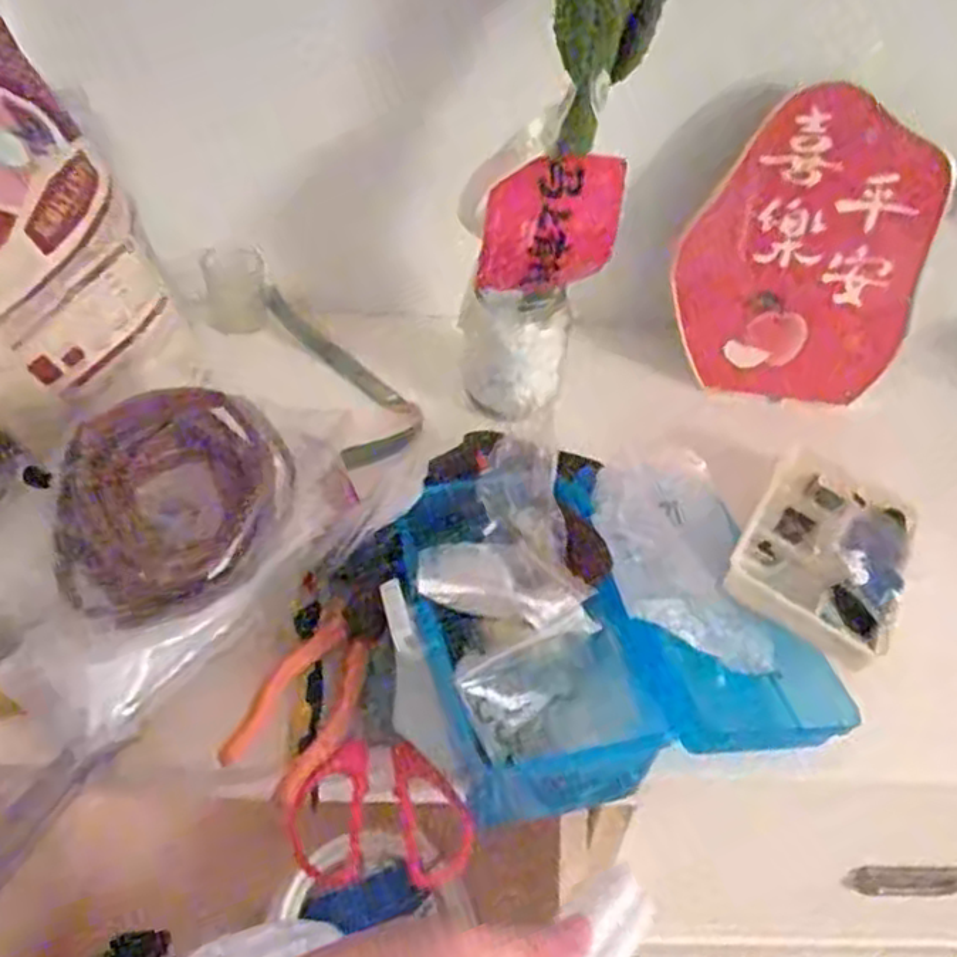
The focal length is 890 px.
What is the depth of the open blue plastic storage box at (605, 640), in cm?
50.8
